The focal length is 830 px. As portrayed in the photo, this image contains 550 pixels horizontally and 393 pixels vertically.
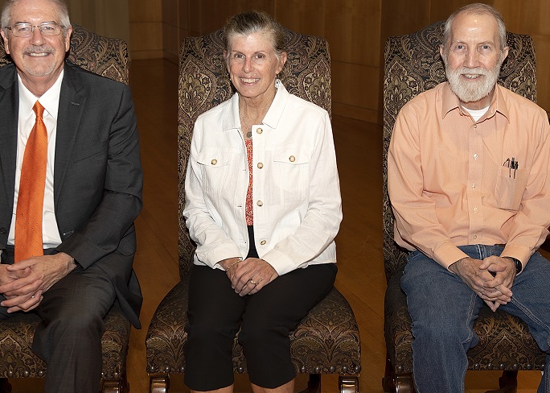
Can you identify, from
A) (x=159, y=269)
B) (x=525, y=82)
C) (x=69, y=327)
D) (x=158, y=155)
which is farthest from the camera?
(x=158, y=155)

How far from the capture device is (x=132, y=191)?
2739mm

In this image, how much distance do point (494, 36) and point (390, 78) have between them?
0.40 meters

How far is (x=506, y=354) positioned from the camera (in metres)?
2.46

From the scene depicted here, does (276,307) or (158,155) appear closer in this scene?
(276,307)

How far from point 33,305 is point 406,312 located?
1.13 meters

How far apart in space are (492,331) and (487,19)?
3.19 feet

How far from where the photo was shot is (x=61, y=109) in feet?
8.74

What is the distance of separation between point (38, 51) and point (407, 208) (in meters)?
1.28

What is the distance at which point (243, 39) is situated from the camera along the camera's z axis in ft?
8.64

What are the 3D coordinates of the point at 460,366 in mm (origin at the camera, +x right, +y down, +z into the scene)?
(531, 488, 2398)

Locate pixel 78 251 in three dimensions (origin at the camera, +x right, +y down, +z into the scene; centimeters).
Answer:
(-61, 17, 258)

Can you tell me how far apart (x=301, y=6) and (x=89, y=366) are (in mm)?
6194

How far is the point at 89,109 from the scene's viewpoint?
2688 millimetres

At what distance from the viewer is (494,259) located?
254cm

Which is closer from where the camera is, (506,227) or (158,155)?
(506,227)

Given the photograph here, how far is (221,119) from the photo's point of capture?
2.75 m

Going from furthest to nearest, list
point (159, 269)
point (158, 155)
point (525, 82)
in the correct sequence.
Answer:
1. point (158, 155)
2. point (159, 269)
3. point (525, 82)

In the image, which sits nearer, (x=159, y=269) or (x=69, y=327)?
(x=69, y=327)

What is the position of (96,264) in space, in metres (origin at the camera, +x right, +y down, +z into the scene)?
(-0.57, 0.22, 2.63)

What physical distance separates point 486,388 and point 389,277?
647 millimetres

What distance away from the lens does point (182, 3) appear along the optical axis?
36.8ft

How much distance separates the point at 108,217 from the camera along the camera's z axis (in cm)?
267
